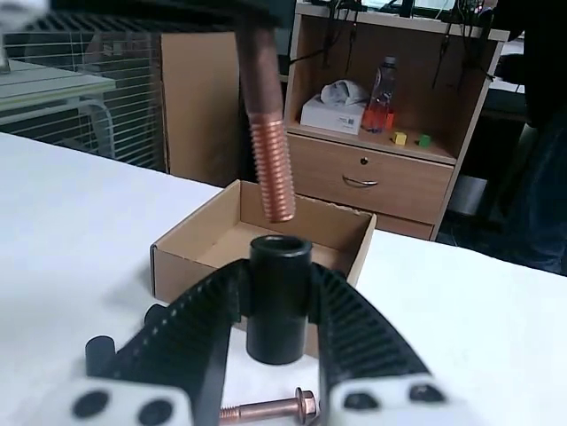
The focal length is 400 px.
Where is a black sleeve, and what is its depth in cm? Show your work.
Position in the image: (279, 302)
Edge pixels: (276, 364), (282, 235)
Size in the image = √((282 - 276)² + (364 - 235)²) = 129 px
Actual size ≈ 4.3 cm
Distance = focal length × actual size / size in the image = 400 × 4.3 / 129 = 13.3 cm
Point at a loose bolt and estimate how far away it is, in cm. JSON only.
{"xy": [270, 411], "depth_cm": 23.8}
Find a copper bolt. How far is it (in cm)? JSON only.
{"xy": [268, 133], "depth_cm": 10.1}
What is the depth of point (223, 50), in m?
1.39
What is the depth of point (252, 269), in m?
0.13
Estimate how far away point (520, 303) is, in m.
0.38
